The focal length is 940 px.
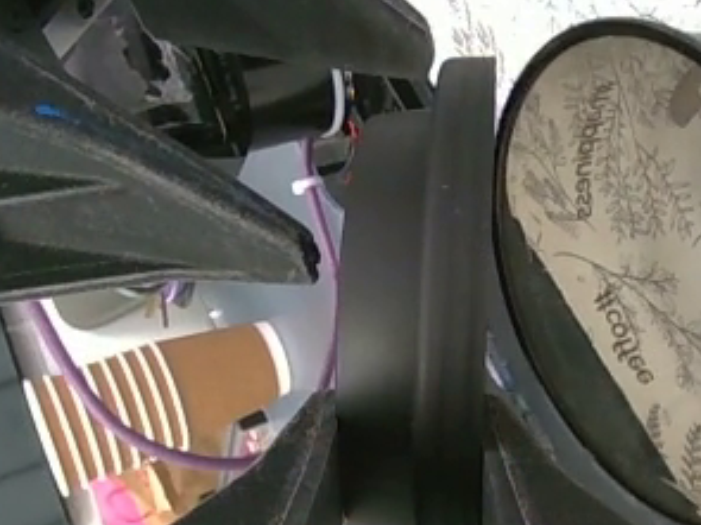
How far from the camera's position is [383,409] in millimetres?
124

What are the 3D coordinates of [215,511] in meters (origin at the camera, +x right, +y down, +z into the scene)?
(-0.014, 0.025, 0.094)

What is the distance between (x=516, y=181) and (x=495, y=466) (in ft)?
0.279

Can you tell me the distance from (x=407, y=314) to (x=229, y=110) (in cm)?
31.8

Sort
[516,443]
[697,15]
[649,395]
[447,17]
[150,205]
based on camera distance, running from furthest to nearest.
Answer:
1. [447,17]
2. [697,15]
3. [649,395]
4. [150,205]
5. [516,443]

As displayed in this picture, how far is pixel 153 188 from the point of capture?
0.158 m

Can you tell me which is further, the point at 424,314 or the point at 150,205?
the point at 150,205

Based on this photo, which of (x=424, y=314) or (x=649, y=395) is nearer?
(x=424, y=314)

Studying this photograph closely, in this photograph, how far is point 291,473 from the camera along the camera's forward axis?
105mm

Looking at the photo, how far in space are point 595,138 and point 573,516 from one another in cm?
10.6

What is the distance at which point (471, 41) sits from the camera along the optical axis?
0.356 meters

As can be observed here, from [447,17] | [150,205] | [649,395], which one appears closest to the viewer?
[150,205]

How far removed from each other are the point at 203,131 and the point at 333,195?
139 mm

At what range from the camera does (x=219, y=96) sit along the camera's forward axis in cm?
42.4

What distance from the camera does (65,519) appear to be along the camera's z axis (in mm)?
2204

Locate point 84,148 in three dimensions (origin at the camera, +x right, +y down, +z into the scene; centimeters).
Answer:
(-4.3, -1.8, 15.4)

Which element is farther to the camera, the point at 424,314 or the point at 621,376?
the point at 621,376

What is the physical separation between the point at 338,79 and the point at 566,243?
10.49 inches

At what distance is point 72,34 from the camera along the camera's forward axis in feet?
0.735

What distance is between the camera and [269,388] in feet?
2.402

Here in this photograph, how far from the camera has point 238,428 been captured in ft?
2.919

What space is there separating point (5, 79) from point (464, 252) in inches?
3.13

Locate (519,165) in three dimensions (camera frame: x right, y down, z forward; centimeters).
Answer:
(3.3, -1.9, 17.9)
